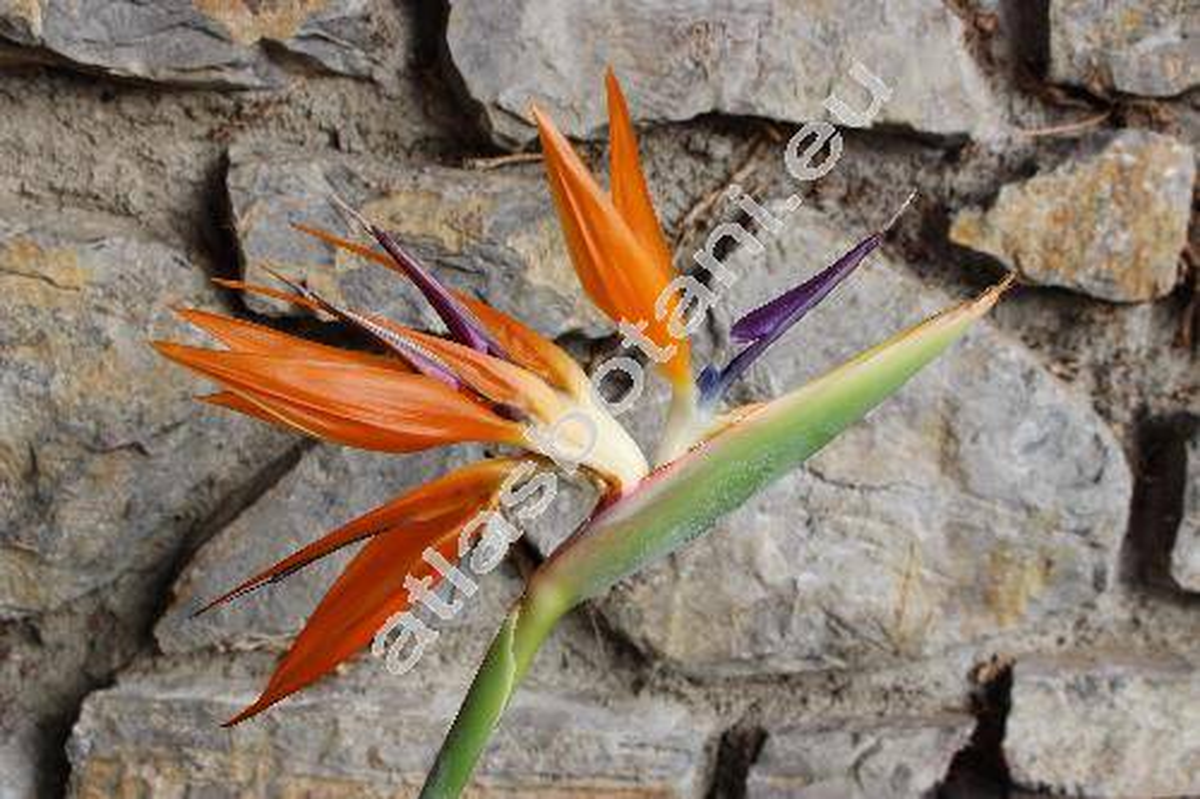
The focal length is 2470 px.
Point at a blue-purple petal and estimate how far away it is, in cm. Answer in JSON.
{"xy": [800, 296], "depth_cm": 76.3}
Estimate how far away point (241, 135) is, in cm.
98.5
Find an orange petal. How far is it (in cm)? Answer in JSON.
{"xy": [349, 401], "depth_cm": 71.0}
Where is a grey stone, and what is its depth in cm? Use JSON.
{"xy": [891, 500], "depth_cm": 102.9}
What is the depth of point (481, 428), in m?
0.732
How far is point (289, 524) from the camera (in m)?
1.010
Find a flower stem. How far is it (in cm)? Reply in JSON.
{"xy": [495, 687], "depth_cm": 73.2}
